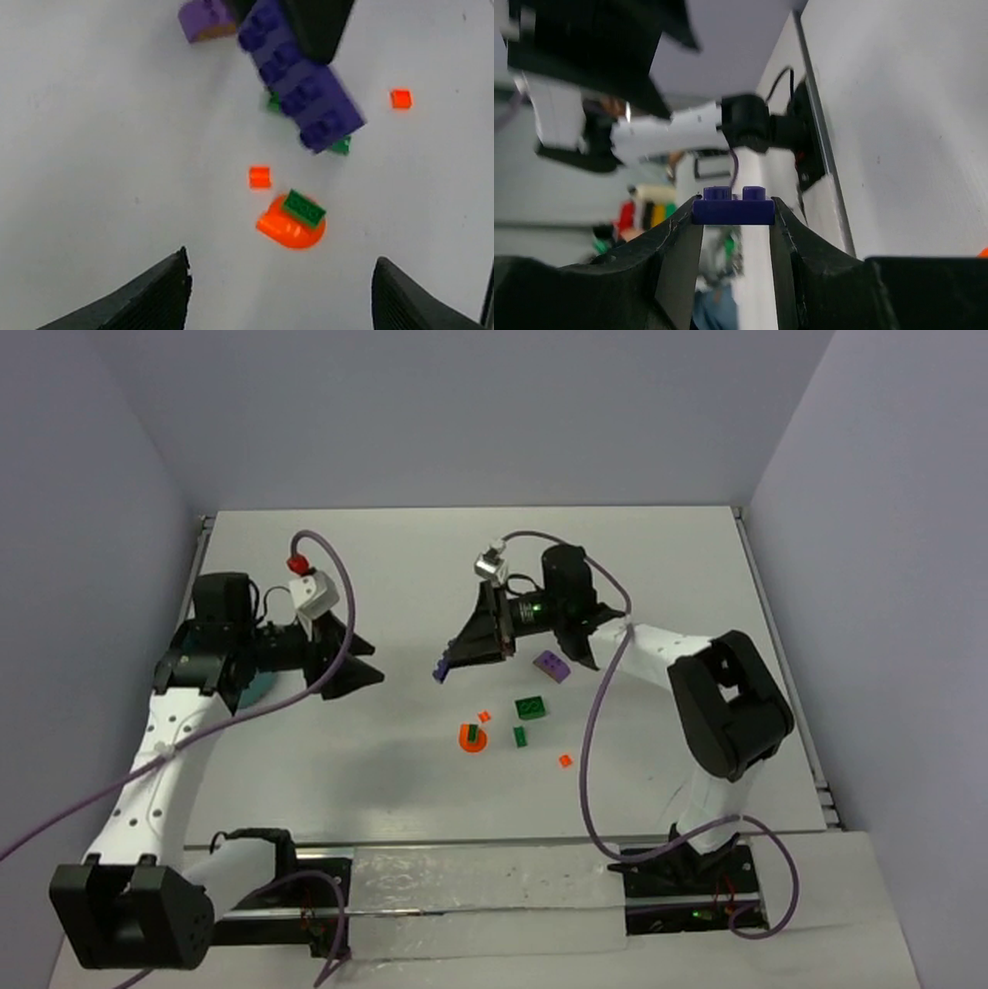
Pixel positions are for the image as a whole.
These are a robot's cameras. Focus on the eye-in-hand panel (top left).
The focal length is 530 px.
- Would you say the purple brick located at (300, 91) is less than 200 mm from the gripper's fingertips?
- Yes
